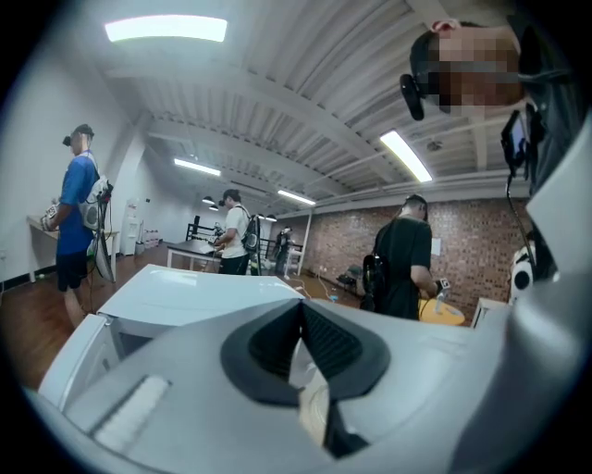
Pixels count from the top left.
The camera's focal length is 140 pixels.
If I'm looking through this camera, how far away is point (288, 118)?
1.56 m

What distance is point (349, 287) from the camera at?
2.95 m

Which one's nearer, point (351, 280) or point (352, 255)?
point (351, 280)

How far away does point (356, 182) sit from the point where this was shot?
2.99 m

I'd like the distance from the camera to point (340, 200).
3.48 m

